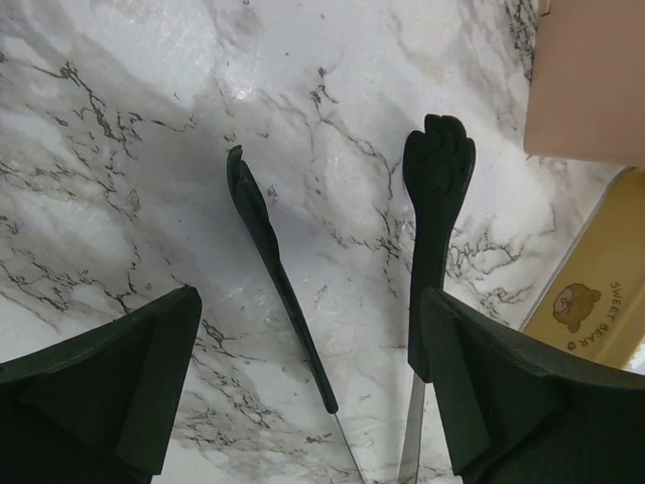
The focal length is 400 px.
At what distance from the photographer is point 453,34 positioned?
17.3 centimetres

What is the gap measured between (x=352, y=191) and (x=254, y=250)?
0.05m

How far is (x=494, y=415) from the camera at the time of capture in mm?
84

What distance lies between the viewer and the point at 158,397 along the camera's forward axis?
112 mm

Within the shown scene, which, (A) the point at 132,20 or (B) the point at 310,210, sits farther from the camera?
(B) the point at 310,210

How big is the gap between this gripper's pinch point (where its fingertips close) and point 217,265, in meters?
0.05

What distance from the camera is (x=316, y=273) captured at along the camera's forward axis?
0.19m

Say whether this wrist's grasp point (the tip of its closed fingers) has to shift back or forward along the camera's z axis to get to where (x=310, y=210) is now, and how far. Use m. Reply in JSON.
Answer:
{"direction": "forward", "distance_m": 0.027}

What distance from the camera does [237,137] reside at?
0.520 feet

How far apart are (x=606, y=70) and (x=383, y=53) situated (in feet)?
0.29

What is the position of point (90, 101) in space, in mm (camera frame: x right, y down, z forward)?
(-84, -52, 140)

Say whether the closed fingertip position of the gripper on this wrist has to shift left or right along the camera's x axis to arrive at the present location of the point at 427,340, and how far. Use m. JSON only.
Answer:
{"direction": "right", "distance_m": 0.042}

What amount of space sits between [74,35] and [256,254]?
10.2 centimetres

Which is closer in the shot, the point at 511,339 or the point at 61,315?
the point at 511,339

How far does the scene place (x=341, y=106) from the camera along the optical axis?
0.548 ft

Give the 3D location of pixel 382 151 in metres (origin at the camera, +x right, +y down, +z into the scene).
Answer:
(0.026, -0.043, 0.179)

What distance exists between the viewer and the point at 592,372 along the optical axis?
70mm

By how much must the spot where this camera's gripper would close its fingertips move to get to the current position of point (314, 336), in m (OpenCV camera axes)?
(0.001, 0.025, 0.047)

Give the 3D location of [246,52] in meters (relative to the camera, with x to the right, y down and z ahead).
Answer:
(-0.030, -0.074, 0.151)

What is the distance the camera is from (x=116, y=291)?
0.16 metres

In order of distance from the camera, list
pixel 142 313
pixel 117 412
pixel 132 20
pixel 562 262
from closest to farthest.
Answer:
pixel 117 412 < pixel 142 313 < pixel 132 20 < pixel 562 262

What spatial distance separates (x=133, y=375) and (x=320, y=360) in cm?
11.6

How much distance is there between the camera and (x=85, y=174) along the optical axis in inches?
5.75

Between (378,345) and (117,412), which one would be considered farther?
(378,345)

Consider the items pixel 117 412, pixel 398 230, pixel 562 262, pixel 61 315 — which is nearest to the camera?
pixel 117 412

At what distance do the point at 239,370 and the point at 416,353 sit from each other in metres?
0.09

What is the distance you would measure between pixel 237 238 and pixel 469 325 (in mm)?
105
